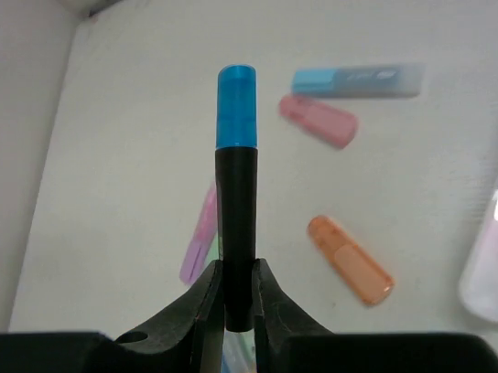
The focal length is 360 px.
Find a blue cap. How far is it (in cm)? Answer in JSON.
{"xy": [236, 80], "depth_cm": 13.4}
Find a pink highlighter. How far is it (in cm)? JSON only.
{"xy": [334, 124], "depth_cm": 31.7}
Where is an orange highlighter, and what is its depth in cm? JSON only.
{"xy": [362, 273], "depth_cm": 27.3}
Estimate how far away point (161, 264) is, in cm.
40.3
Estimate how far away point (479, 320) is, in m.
0.235
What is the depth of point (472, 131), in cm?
26.2
